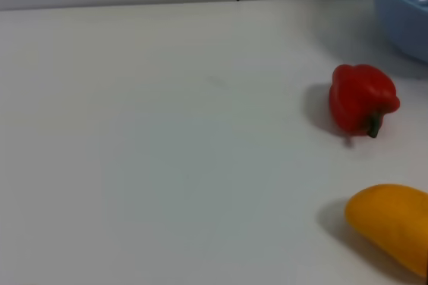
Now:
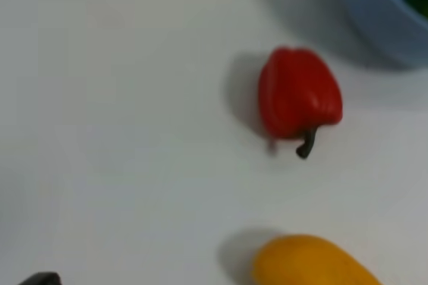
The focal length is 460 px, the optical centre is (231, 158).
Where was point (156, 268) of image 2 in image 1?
[267, 228]
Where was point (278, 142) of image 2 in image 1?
[353, 138]
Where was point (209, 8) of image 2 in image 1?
[282, 62]
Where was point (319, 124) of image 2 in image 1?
[381, 111]
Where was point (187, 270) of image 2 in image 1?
[292, 228]
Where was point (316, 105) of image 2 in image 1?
[374, 93]
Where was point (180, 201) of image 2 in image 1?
[279, 183]
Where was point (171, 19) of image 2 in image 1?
[255, 73]
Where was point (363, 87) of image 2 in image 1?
[420, 94]
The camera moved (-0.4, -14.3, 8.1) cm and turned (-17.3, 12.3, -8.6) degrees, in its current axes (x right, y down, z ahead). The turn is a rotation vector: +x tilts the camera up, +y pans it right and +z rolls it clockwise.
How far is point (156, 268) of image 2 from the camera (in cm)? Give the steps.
Same point in image 1: (267, 228)
Lens distortion: small
Corrected for the turn = (267, 228) rotated by (17.3, -12.3, 8.6) degrees = (167, 85)
Parallax in y = 85 - 268 = -183 px
Pixels from centre = 85 - 158 = -73 px
Depth = (focal length · move down - pixels from centre · move ahead) / parallax = (460 · (-14.3) - (-73) · 8.1) / (-183) = (-6578 - (-591.3)) / (-183) = -5986.7 / (-183) = 32.7 cm
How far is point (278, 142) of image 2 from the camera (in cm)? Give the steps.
Same point in image 1: (353, 138)
Lens distortion: small
Corrected for the turn = (353, 138) rotated by (17.3, -12.3, 8.6) degrees = (267, 8)
Parallax in y = 8 - 142 = -134 px
Pixels from centre = 8 - 158 = -150 px
Depth = (focal length · move down - pixels from centre · move ahead) / parallax = (460 · (-14.3) - (-150) · 8.1) / (-134) = (-6578 - (-1215)) / (-134) = -5363 / (-134) = 40.0 cm
